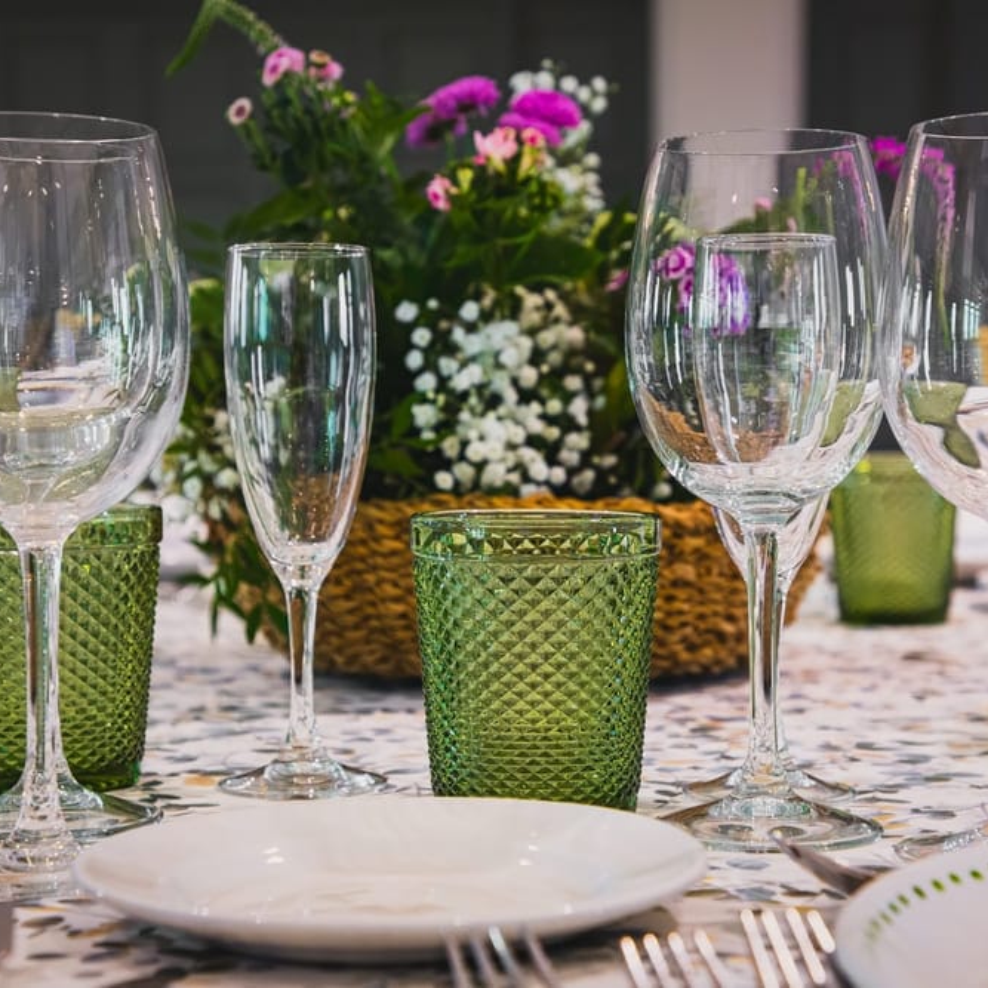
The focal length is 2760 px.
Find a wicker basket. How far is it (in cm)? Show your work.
Position in the image: (390, 588)
Opposite edges: (248, 593), (808, 584)
Span in the image = √((808 − 248)² + (593 − 584)²) = 560 px
Actual span ≈ 24.6 cm
Distance = focal length × actual span / span in the image = 2760 × 24.6 / 560 = 121.2 cm
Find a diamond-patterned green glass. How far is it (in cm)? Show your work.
Position in the image: (535, 651)
Opposite edges: (529, 511), (544, 799)
Span in the image = √((544 − 529)² + (799 − 511)²) = 288 px
Actual span ≈ 9.6 cm
Distance = focal length × actual span / span in the image = 2760 × 9.6 / 288 = 92.0 cm
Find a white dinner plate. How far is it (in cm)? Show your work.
Position in the image: (391, 871)
Opposite edges: (80, 880), (702, 862)
Span in the image = √((702 − 80)² + (880 − 862)²) = 622 px
Actual span ≈ 18.5 cm
Distance = focal length × actual span / span in the image = 2760 × 18.5 / 622 = 82.1 cm
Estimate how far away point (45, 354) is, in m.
0.884
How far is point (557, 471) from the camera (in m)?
1.228
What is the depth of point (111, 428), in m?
0.899
